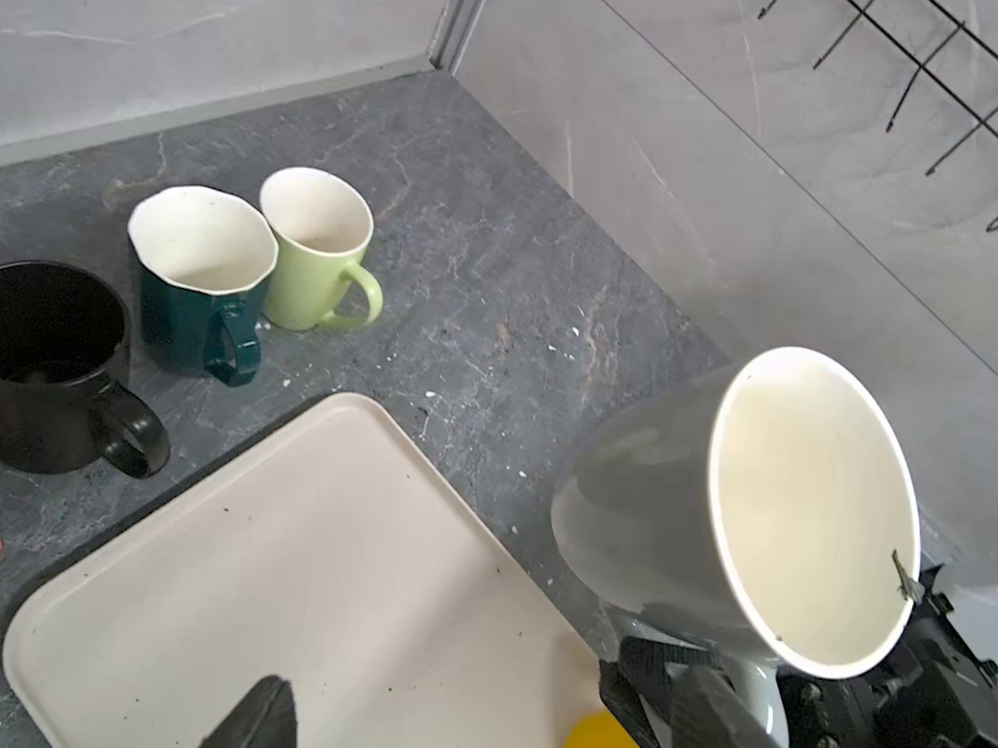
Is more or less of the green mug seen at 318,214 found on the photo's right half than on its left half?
less
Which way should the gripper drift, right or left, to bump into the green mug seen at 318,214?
left
